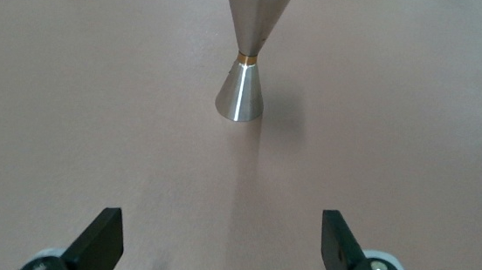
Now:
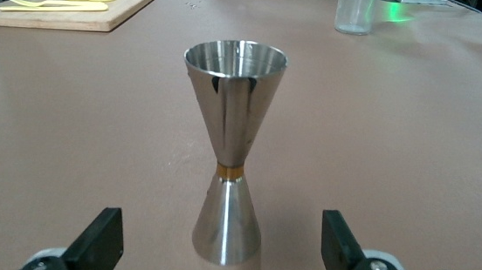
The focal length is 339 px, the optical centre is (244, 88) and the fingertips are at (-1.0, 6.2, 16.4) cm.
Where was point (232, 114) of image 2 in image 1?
[253, 20]
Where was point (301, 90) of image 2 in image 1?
out of view
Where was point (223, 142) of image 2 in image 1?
[245, 38]
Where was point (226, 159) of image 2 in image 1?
[245, 50]
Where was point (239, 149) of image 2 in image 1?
[256, 44]
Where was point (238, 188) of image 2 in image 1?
[252, 71]
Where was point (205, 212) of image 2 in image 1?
[226, 86]
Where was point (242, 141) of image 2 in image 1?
[258, 39]
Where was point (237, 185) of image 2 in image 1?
[251, 69]
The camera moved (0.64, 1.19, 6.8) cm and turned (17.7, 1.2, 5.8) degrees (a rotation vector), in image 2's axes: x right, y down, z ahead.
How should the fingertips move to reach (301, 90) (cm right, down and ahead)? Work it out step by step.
Match in image 1: out of view, so can't triangulate
Depth by eye ≈ 40.6 cm
Right of the camera = (x − centre x) × depth / focal length = (301 − 244) × 40.6 / 339 = 6.8 cm
Down from the camera = (y − centre y) × depth / focal length = (90 − 88) × 40.6 / 339 = 0.2 cm
From the fingertips = (right, down, depth) − fingertips = (6.8, 0.2, 40.6) − (-1.0, 6.2, 16.4) = (7.8, -6.0, 24.2) cm
Between the fingers? no
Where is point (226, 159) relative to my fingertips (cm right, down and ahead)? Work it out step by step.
Match in image 1: (245, 50)
Lens distortion: small, but the shift is too small to rely on once the turn is undone
Depth by eye ≈ 17.3 cm
Right of the camera = (x − centre x) × depth / focal length = (226 − 244) × 17.3 / 339 = -0.9 cm
Down from the camera = (y − centre y) × depth / focal length = (159 − 88) × 17.3 / 339 = 3.6 cm
From the fingertips = (right, down, depth) − fingertips = (-0.9, 3.6, 17.3) − (-1.0, 6.2, 16.4) = (0.1, -2.6, 0.9) cm
Between the fingers? no
